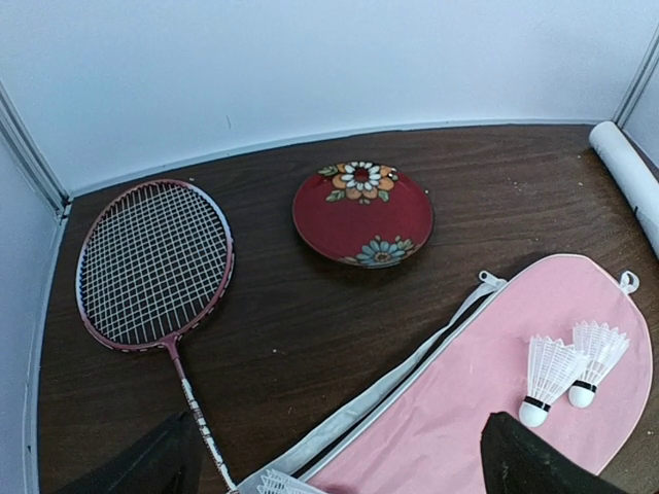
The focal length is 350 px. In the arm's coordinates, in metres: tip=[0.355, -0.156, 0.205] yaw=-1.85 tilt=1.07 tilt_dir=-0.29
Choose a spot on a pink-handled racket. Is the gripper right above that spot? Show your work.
Pink-handled racket: at (157, 254)
Spot straight below the gripper: (337, 465)
Error right in the image: about -0.206 m
Error up in the image: about 0.202 m
Image right, in the arm's axes = (cos(yaw), sin(yaw)) = (cos(-1.85), sin(-1.85)) = (-0.276, -0.961)
Image up, in the arm's axes = (-sin(yaw), cos(yaw)) = (0.961, -0.276)
Move = error right * image right + error up * image up = -0.206 * (-0.276, -0.961) + 0.202 * (0.961, -0.276) = (0.251, 0.142) m
Goal = tip + move = (0.355, -0.156) + (0.251, 0.142) = (0.606, -0.014) m
Length of the move = sqrt(0.251^2 + 0.142^2) = 0.288 m
Lined up (within 0.02 m)? 0.288 >= 0.02, so no
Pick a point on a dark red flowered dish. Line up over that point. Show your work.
Dark red flowered dish: at (362, 213)
Spot straight below the gripper: (337, 465)
Error right in the image: about 0.027 m
Error up in the image: about 0.263 m
Image right, in the arm's axes = (cos(yaw), sin(yaw)) = (cos(-1.85), sin(-1.85)) = (-0.276, -0.961)
Image up, in the arm's axes = (-sin(yaw), cos(yaw)) = (0.961, -0.276)
Move = error right * image right + error up * image up = 0.027 * (-0.276, -0.961) + 0.263 * (0.961, -0.276) = (0.245, -0.099) m
Goal = tip + move = (0.355, -0.156) + (0.245, -0.099) = (0.600, -0.255) m
Length of the move = sqrt(0.245^2 + (-0.099)^2) = 0.264 m
Already lined up (within 0.02 m)? 0.264 >= 0.02, so no
